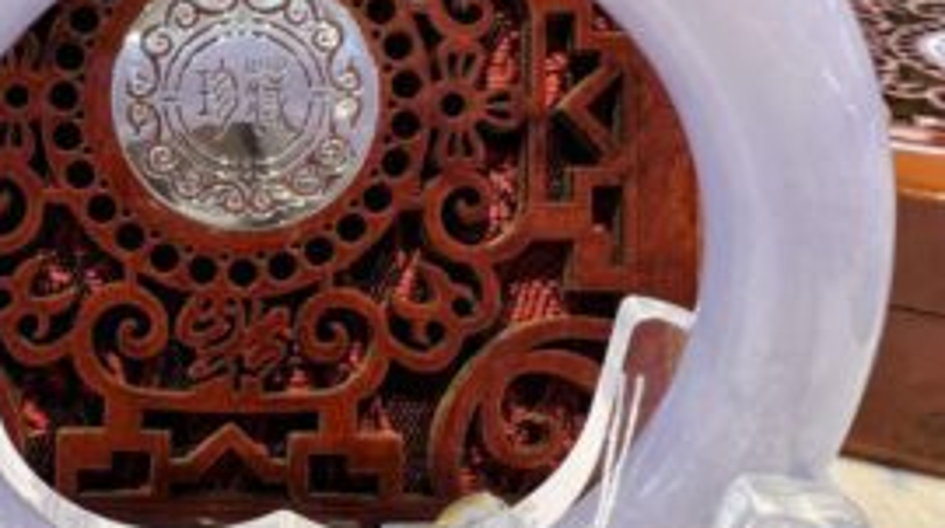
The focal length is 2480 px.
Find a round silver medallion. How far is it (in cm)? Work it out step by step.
Position in the image: (246, 96)
Opposite edges: (141, 15), (351, 180)
Span in the image = √((351 - 141)² + (180 - 15)²) = 267 px
True span ≈ 2.3 cm
Depth = focal length × true span / span in the image = 2480 × 2.3 / 267 = 21.4 cm
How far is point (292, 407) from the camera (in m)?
0.221
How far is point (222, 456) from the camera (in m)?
0.222
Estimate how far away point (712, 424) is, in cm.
17.6
